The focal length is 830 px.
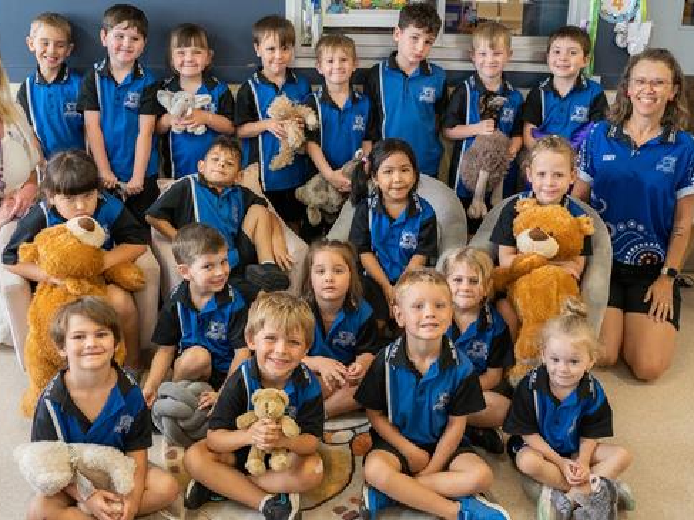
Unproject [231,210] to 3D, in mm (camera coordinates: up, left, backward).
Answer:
(191, 442, -3174)

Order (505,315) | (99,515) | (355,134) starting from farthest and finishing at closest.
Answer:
(355,134), (505,315), (99,515)

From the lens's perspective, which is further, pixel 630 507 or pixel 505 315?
pixel 505 315

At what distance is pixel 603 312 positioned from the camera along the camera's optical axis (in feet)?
9.83

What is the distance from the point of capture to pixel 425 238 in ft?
10.3

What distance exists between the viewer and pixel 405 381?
2380mm

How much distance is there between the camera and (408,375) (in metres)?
2.37

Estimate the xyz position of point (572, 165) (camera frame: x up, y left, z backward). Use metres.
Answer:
(0.34, -0.81, -3.02)

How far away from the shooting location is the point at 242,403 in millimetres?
2324

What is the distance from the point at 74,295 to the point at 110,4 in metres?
1.54

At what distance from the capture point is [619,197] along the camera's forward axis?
3344 millimetres

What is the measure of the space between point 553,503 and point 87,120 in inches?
95.1

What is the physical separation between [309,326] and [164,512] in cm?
66

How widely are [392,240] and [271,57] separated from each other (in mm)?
1005

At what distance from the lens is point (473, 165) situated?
359 cm

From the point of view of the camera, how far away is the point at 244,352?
9.00 feet

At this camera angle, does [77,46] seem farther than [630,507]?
Yes

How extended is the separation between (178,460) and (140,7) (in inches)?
83.8

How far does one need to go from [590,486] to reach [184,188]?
5.82 feet

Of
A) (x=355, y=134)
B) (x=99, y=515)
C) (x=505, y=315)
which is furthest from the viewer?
(x=355, y=134)

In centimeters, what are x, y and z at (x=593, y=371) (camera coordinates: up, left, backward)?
(-44, -98, -335)

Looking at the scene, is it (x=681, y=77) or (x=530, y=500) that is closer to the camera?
(x=530, y=500)

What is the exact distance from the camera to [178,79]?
3.60 m
